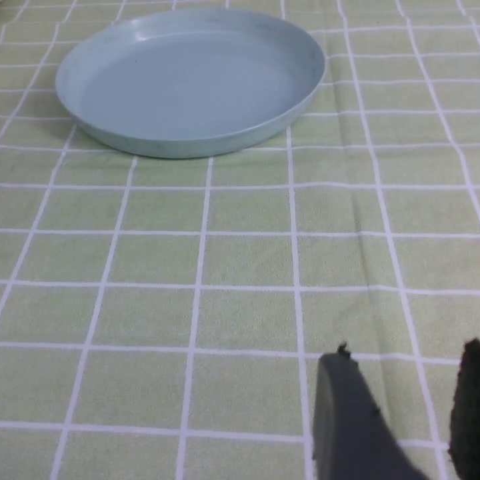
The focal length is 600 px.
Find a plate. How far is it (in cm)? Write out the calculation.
Location: (191, 82)
Edge pixels: (57, 95), (324, 70)
Span in pixels = sqrt((324 - 57)**2 + (95 - 70)**2) = 268 px
Real span ~ 18.4 cm
Depth = focal length * real span / span in pixels = 600 * 18.4 / 268 = 41.2 cm
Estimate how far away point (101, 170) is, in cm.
37.5
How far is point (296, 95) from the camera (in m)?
0.412
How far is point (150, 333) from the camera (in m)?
0.280
